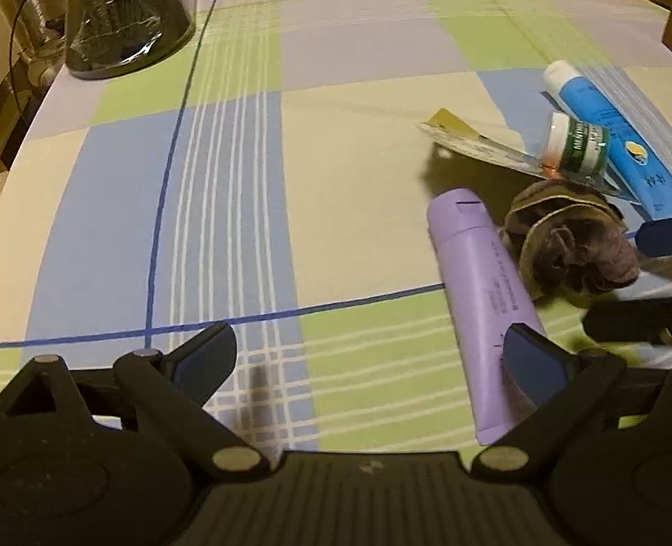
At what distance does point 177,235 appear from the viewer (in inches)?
8.92

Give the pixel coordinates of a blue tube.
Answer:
(614,139)

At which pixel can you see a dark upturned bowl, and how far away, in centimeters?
(127, 16), 29.2 centimeters

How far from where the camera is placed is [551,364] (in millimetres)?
103

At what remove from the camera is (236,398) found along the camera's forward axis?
0.584 feet

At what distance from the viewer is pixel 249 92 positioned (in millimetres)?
293

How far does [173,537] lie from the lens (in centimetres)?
4.8

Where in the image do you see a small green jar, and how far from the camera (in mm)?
(580, 145), 201 mm

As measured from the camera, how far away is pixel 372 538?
5.0 centimetres

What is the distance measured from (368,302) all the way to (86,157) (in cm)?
21.2

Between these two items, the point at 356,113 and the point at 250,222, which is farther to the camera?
the point at 356,113

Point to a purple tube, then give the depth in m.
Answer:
(482,304), 0.174 m

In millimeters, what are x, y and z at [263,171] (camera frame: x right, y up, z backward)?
(-41, 56, -249)

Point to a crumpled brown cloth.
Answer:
(571, 243)

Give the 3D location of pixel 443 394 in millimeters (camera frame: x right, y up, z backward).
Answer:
(41, -49, -173)

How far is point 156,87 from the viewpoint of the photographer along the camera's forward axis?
0.30 m

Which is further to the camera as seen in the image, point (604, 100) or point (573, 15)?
point (573, 15)

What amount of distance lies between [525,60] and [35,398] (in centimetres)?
36.4

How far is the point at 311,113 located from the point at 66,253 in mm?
171

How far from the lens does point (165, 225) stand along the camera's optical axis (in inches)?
9.07

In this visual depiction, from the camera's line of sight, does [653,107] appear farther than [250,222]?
Yes

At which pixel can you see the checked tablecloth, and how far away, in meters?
(234,170), 0.251 meters

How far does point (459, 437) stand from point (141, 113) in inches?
11.07
